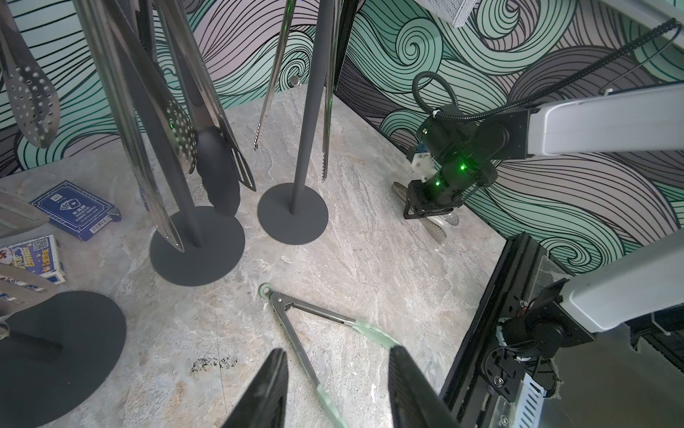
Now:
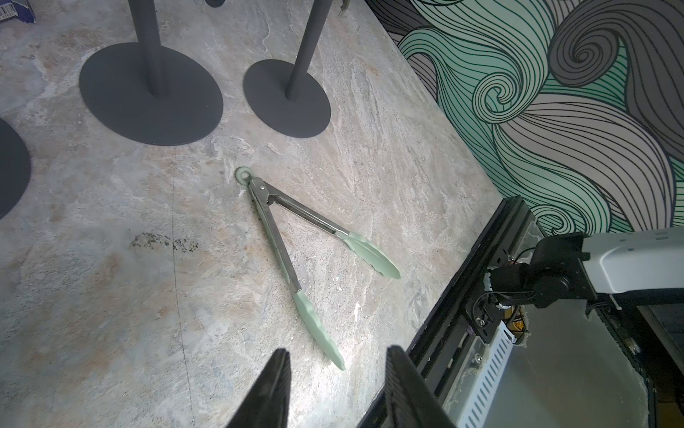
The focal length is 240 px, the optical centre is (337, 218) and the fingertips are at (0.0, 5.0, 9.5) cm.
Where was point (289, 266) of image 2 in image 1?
[308, 365]
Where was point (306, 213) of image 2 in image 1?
[317, 312]
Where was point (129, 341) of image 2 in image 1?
out of view
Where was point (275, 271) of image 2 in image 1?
[298, 369]
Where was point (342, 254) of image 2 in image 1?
[353, 339]
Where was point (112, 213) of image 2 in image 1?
[176, 349]
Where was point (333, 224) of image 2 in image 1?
[341, 316]
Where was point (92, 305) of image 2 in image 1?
[169, 426]
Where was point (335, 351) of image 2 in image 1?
out of view
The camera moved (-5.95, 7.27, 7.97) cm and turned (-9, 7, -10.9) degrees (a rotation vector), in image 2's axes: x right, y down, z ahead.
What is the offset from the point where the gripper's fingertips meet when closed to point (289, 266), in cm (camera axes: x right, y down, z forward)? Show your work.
Same point in image 1: (308, 365)
Lens distortion: small, but non-square pixels can throw off triangulation
Estimated depth ≈ 27.1 cm
Right of the camera ≈ -5.5 cm
Down from the camera ≈ 5.1 cm
From the fingertips = (right, down, depth) - fingertips = (-5.5, 5.1, 27.1) - (0.0, 5.0, 9.5) = (-5.5, 0.1, 17.6) cm
Between the fingers? no
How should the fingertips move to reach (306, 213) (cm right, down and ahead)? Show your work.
Same point in image 1: (317, 312)
Lens distortion: small, but non-square pixels can throw off triangulation
Estimated depth ≈ 32.4 cm
Right of the camera = (x - centre x) × depth / focal length = (306 - 337) × 32.4 / 240 = -4.2 cm
Down from the camera = (y - centre y) × depth / focal length = (213 - 218) × 32.4 / 240 = -0.7 cm
From the fingertips = (right, down, depth) - fingertips = (-4.2, -0.7, 32.4) - (0.0, 5.0, 9.5) = (-4.2, -5.7, 22.9) cm
Between the fingers? no
